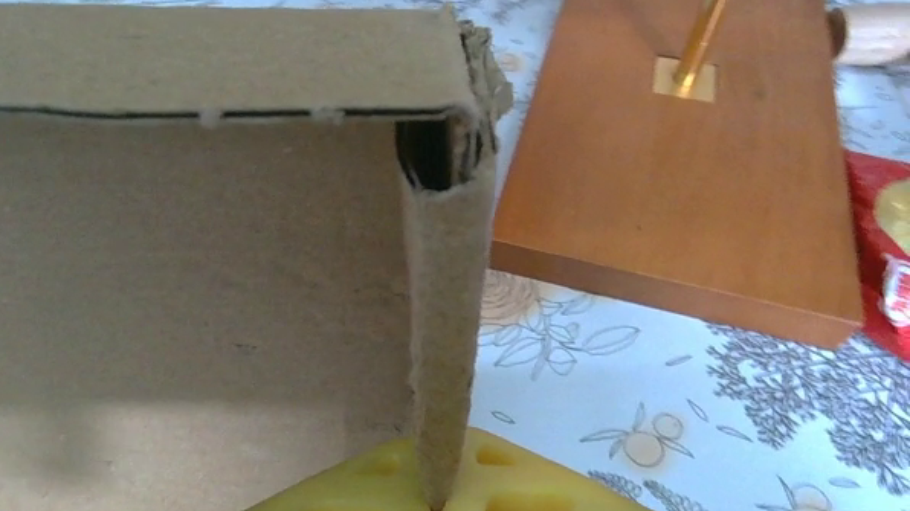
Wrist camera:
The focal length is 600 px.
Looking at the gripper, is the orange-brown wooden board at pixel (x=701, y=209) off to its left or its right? Right.
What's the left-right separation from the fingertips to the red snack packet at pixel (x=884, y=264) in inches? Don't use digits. Six inches right.
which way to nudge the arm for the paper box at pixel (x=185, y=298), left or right Left.
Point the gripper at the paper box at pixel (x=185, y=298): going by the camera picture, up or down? Up.
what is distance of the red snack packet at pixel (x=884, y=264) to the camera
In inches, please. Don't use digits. Seven inches.
